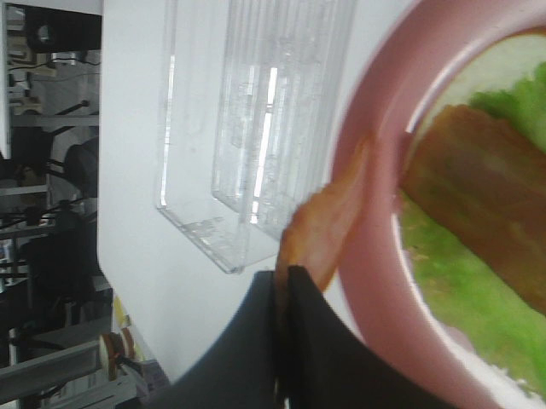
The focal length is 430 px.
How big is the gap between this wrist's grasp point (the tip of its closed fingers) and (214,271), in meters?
0.277

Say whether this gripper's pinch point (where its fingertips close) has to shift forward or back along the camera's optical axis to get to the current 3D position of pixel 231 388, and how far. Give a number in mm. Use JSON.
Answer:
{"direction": "back", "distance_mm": 55}

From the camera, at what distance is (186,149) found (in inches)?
14.45

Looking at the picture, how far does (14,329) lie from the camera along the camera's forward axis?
191.4 cm

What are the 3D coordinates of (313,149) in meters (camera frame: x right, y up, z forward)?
(0.026, 0.025, 0.269)

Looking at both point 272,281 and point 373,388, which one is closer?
point 373,388

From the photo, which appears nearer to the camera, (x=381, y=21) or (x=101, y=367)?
(x=381, y=21)

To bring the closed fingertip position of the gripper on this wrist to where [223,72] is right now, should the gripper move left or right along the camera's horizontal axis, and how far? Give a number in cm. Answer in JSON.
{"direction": "left", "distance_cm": 4.0}

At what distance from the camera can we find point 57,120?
2541mm

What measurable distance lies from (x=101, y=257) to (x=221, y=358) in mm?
672

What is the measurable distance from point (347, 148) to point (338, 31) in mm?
81

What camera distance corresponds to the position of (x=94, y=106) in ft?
10.302

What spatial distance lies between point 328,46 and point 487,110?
0.396ft

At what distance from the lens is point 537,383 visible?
14.9cm

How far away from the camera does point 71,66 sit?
353.6cm

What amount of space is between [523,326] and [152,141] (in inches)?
16.35

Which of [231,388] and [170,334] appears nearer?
[231,388]

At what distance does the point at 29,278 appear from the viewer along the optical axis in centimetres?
175.6

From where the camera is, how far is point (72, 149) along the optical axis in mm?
2460

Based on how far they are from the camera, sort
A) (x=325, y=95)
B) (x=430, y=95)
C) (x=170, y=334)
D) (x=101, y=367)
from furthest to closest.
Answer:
(x=101, y=367)
(x=170, y=334)
(x=325, y=95)
(x=430, y=95)

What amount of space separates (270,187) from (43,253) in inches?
71.09

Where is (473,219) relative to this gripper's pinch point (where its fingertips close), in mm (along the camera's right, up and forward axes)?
(74, 20, 38)

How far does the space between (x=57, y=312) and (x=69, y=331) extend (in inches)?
12.19

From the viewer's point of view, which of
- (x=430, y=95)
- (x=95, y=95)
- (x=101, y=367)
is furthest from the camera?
(x=95, y=95)

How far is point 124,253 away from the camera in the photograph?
59.5 cm

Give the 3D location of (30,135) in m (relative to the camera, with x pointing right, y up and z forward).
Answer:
(-1.454, 0.322, 2.582)

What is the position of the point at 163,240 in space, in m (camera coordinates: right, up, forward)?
(-0.123, -0.059, 0.481)
